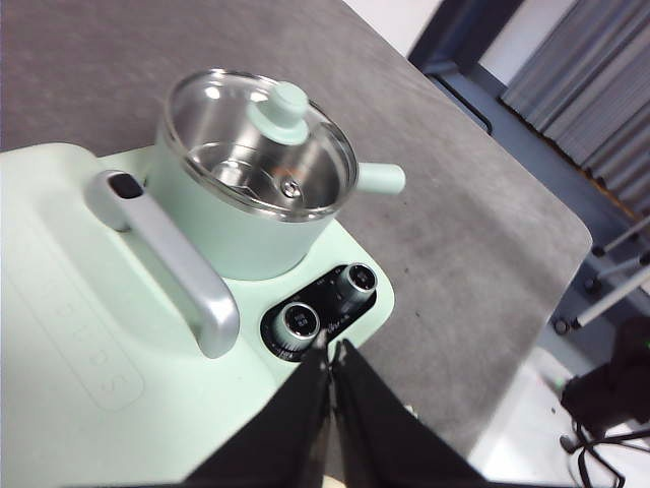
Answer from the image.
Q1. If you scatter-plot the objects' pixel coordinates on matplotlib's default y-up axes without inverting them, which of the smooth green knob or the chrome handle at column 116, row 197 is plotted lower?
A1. the smooth green knob

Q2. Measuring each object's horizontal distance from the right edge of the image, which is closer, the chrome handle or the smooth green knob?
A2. the smooth green knob

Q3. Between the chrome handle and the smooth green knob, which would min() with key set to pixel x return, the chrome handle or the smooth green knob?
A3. the chrome handle

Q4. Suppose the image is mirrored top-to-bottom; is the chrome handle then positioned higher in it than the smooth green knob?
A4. yes

